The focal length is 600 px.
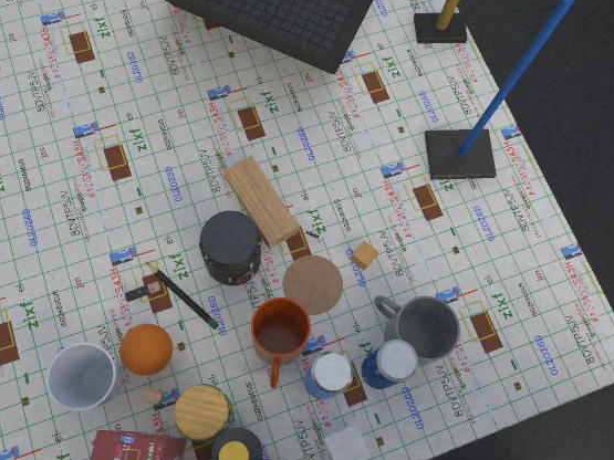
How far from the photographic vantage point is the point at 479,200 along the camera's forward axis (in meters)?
0.98

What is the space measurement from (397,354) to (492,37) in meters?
1.44

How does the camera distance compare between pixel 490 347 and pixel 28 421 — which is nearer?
pixel 28 421

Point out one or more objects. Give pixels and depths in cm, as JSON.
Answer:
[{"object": "cup", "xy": [83, 377], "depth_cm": 84.4}, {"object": "mug", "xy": [422, 326], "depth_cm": 90.1}, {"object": "bottle", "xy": [237, 455], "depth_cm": 61.3}]

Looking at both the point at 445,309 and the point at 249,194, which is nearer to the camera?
the point at 445,309

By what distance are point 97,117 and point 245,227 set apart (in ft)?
1.14

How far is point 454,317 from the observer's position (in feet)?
2.72

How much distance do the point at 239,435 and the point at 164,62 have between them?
2.085 ft

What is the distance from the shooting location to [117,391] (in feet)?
2.71

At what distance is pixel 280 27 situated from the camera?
104.5cm

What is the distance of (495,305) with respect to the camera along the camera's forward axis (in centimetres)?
92.4

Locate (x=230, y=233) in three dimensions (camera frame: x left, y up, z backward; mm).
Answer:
(103, -5, -817)

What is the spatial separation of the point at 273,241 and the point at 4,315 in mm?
401

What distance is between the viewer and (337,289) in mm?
911

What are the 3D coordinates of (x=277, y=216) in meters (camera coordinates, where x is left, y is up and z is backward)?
(0.045, 0.021, -0.916)

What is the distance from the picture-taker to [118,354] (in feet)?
2.83

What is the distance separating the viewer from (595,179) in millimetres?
1750
